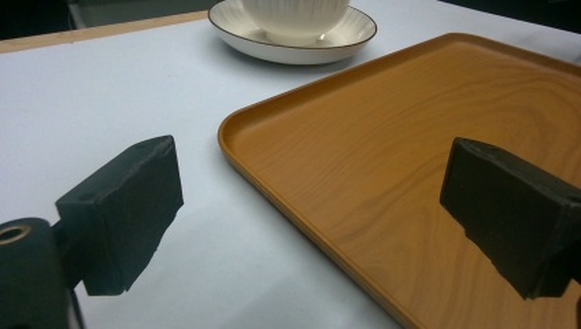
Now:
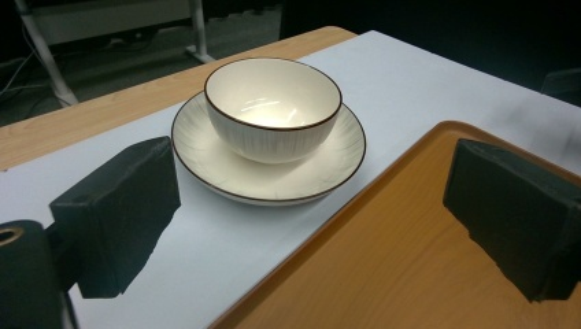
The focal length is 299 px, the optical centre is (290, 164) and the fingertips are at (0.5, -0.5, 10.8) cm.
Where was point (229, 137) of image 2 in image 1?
[258, 4]
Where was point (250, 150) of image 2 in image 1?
[275, 14]
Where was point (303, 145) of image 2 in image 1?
[320, 8]
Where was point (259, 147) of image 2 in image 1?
[283, 7]
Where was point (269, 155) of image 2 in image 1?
[291, 19]
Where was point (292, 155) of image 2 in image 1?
[311, 20]
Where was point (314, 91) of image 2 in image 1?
out of view
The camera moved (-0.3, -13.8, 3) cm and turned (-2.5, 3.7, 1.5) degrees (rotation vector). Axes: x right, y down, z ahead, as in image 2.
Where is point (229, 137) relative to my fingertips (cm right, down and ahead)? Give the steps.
In image 1: (258, 4)
Lens distortion: small
Corrected for the turn = (258, 4) rotated by (2.5, -3.7, -1.5) degrees = (233, -14)
Parallax in y = -14 - 137 = -151 px
Pixels from centre = -14 - 164 = -178 px
Depth = (focal length × move down - pixels from centre × move ahead) / parallax = (299 × (-13.8) - (-178) × 3) / (-151) = (-4126.2 - (-534)) / (-151) = -3592.2 / (-151) = 23.8 cm
Right of the camera = (x - centre x) × depth / focal length = (229 - 290) × 23.8 / 299 = -4.9 cm
Down from the camera = (y - centre y) × depth / focal length = (137 - 164) × 23.8 / 299 = -2.1 cm
From the fingertips = (right, down, depth) - fingertips = (-4.9, -2.1, 23.8) - (0.5, -0.5, 10.8) = (-5.4, -1.6, 13.0) cm
Between the fingers? no
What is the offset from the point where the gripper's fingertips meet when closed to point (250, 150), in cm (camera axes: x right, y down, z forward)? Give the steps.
In image 1: (275, 14)
Lens distortion: small
Corrected for the turn = (275, 14) rotated by (2.5, -3.7, -1.5) degrees = (251, -3)
Parallax in y = -3 - 150 = -153 px
Pixels from centre = -3 - 164 = -167 px
Depth = (focal length × move down - pixels from centre × move ahead) / parallax = (299 × (-13.8) - (-167) × 3) / (-153) = (-4126.2 - (-501)) / (-153) = -3625.2 / (-153) = 23.7 cm
Right of the camera = (x - centre x) × depth / focal length = (250 - 290) × 23.7 / 299 = -3.2 cm
Down from the camera = (y - centre y) × depth / focal length = (150 - 164) × 23.7 / 299 = -1.1 cm
From the fingertips = (right, down, depth) - fingertips = (-3.2, -1.1, 23.7) - (0.5, -0.5, 10.8) = (-3.7, -0.6, 12.9) cm
Between the fingers? no
